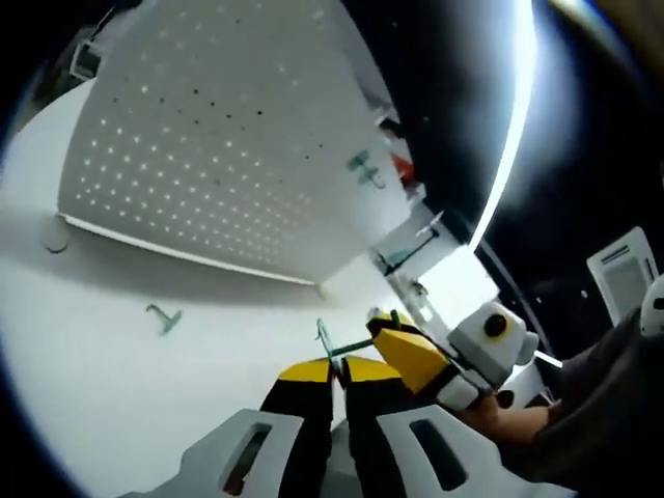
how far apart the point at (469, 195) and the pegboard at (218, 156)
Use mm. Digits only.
4490
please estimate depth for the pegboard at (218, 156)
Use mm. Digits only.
219
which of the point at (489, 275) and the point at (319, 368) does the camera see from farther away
point at (489, 275)
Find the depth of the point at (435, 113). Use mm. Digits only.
2590
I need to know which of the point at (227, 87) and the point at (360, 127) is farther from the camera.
point at (360, 127)
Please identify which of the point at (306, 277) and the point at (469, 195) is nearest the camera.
point at (306, 277)
